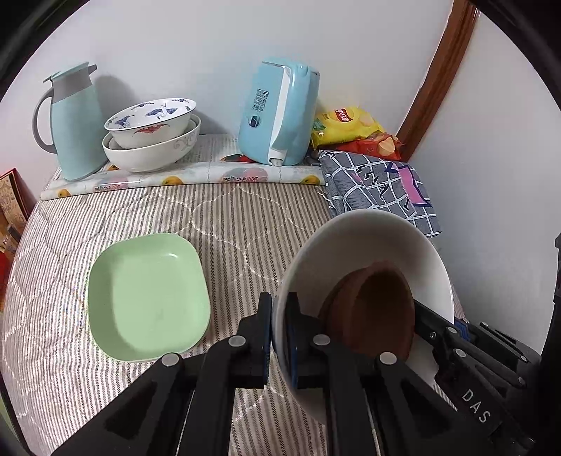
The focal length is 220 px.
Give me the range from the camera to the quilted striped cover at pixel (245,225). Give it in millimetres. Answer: It's 317 millimetres away.
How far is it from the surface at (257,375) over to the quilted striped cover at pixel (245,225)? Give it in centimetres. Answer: Looks like 26.6 centimetres.
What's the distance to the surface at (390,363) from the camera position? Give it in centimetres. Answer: Its depth is about 6.1 centimetres.
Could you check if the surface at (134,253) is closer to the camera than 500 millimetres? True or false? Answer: true
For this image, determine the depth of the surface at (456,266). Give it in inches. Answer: Estimated at 17.2 inches.
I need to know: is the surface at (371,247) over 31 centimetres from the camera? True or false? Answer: false
